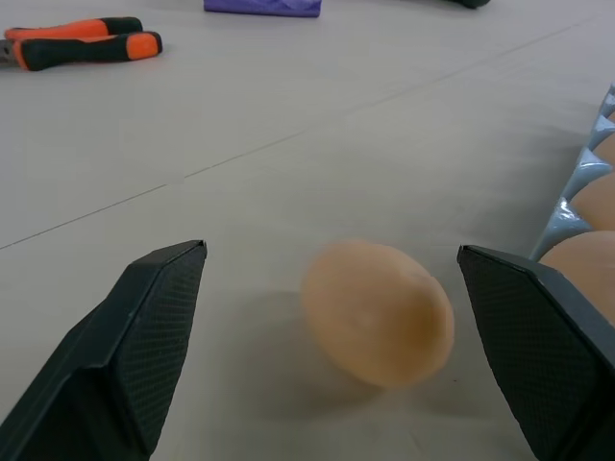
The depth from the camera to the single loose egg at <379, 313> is 10.3 centimeters.
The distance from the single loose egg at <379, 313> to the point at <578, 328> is 4.9 centimeters.
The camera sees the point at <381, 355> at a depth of 10.4 centimeters.
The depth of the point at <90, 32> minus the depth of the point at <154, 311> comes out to 20.8 centimeters.
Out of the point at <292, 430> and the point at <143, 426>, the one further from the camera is the point at <292, 430>.
